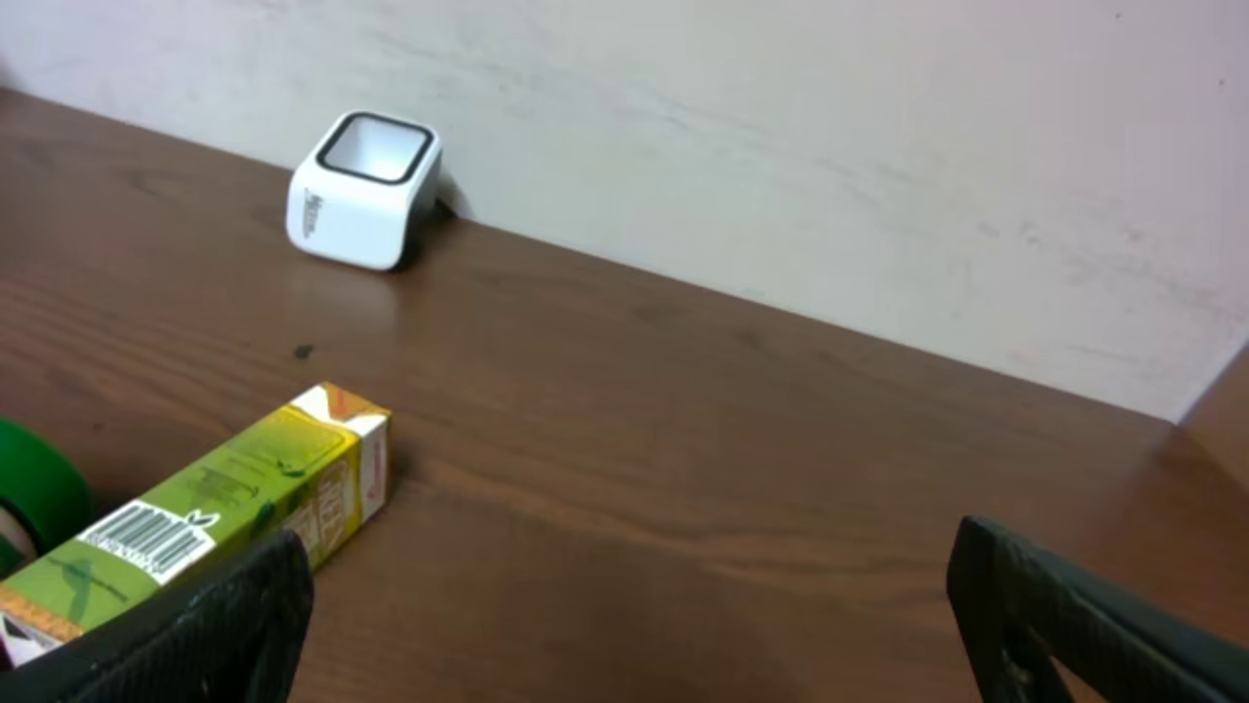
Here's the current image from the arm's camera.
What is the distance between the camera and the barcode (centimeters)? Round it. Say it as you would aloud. nineteen centimetres
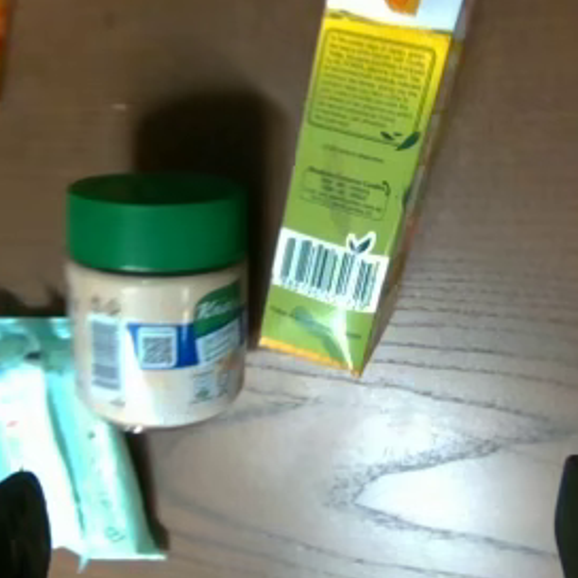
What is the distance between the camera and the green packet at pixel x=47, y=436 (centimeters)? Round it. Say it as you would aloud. thirty-one centimetres
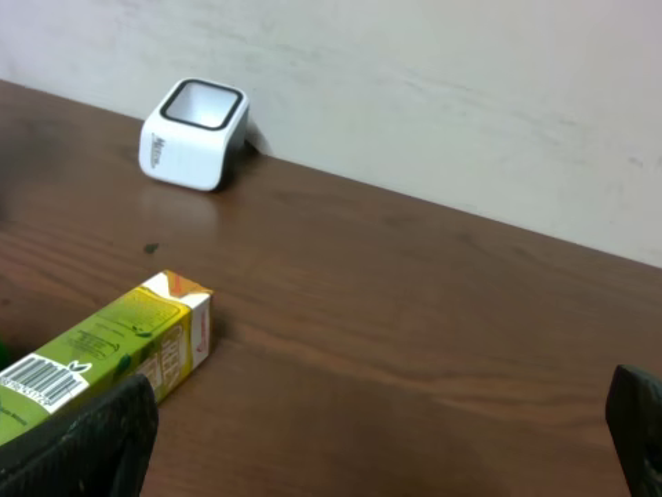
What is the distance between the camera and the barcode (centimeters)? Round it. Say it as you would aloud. twenty centimetres
